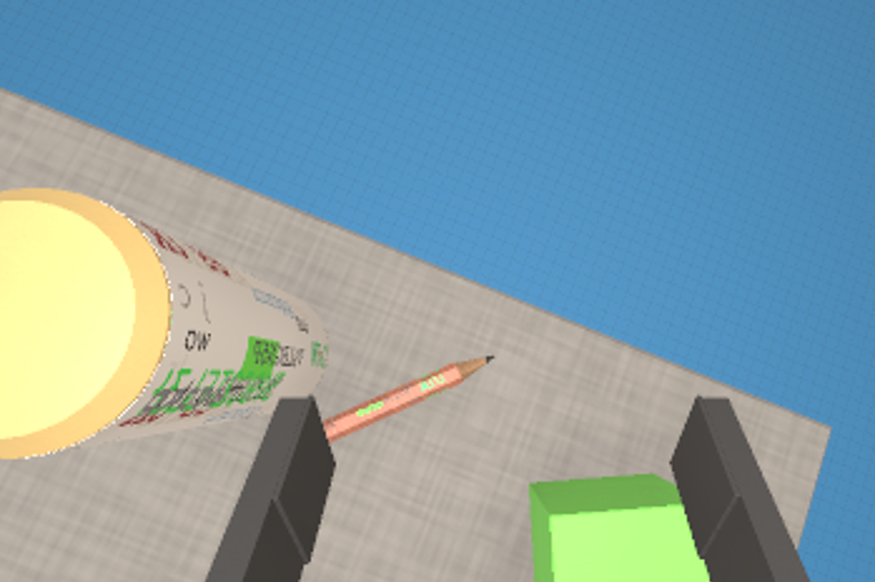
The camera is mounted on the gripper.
> I'm aiming for the pencil at (399, 397): left or right from here?
Left.
> Left/right offset of the can at (78, 329) with respect to the end effector? Round it.
Left 0.08 m.
> Measure the gap from the fingertips to the surface at (166, 224). Round it.
Around 0.21 m.
